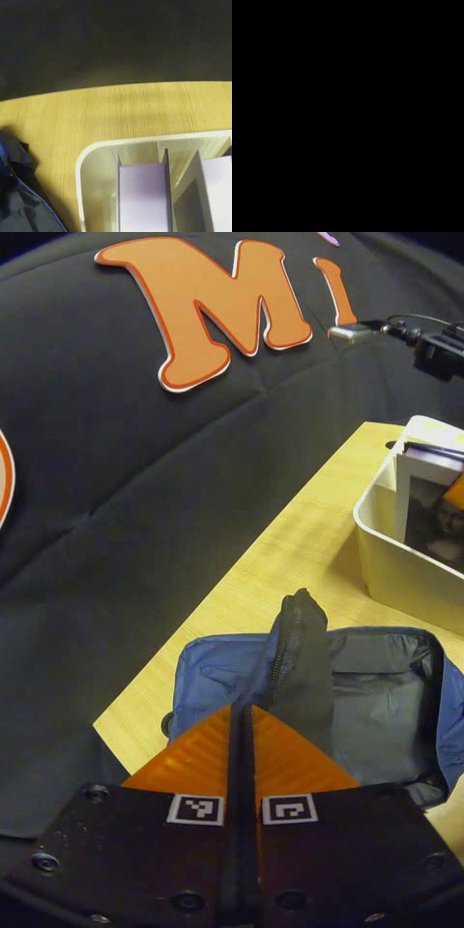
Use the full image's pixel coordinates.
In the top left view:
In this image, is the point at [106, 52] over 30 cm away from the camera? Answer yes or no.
Yes.
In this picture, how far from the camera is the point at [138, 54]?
About 41.5 cm.
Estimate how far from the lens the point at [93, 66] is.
About 44.4 cm.
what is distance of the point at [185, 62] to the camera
About 44.0 cm.
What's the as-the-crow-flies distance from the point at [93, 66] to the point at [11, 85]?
About 19.6 cm.
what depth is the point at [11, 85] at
About 46.3 cm.
